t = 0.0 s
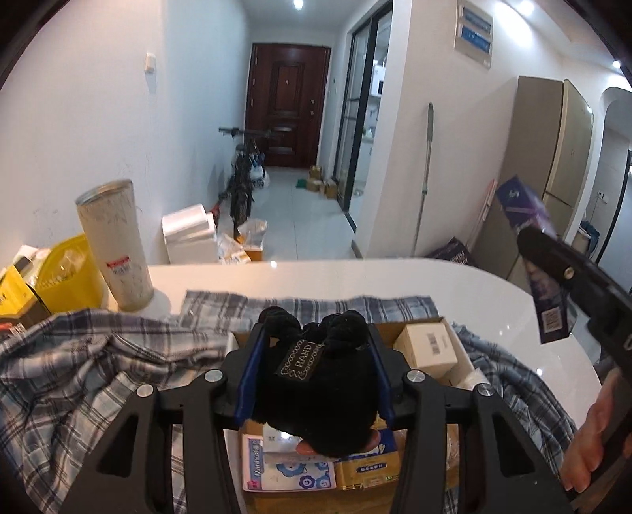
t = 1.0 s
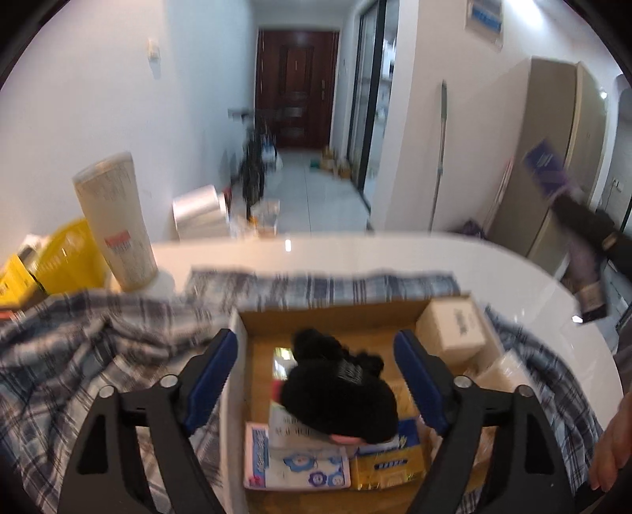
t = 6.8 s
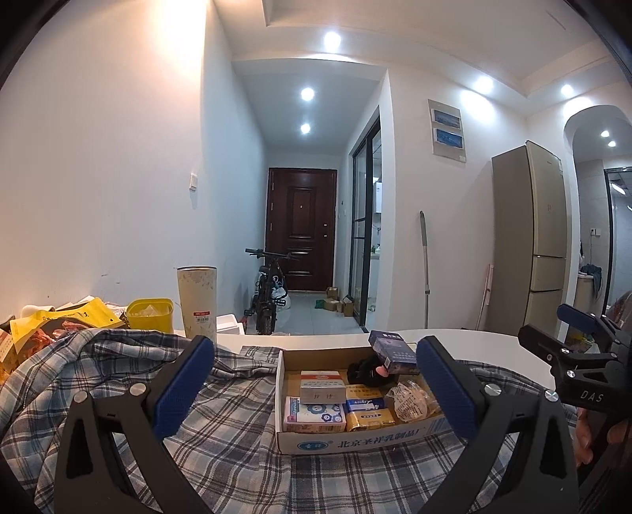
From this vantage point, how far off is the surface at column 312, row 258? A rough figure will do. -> approximately 422 centimeters
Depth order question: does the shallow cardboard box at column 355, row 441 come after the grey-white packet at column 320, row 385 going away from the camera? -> nope
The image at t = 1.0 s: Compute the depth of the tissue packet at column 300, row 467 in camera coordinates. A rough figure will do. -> approximately 12 centimeters
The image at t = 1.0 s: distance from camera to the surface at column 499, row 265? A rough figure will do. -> approximately 37 centimeters
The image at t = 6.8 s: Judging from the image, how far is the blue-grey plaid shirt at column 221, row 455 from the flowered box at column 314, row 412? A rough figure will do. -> approximately 12 centimeters
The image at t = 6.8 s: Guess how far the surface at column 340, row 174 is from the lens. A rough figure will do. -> approximately 390 centimeters
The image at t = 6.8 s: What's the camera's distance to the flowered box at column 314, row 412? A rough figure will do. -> approximately 25 centimeters
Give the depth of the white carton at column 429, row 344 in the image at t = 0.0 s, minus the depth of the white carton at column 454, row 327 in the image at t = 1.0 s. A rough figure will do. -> 3 centimeters
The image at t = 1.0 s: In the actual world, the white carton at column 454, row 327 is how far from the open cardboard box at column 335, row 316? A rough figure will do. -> approximately 11 centimeters
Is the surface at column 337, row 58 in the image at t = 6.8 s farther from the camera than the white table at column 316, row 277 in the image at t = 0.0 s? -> yep
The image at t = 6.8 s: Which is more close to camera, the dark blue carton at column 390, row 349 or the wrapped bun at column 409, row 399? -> the wrapped bun
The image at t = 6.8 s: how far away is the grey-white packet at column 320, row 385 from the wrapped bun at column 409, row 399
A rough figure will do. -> approximately 11 centimeters
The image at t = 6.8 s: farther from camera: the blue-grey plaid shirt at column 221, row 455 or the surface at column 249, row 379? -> the surface at column 249, row 379
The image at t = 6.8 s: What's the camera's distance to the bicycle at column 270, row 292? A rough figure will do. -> approximately 252 centimeters
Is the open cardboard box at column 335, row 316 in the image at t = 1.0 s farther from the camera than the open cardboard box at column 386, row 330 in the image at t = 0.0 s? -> nope
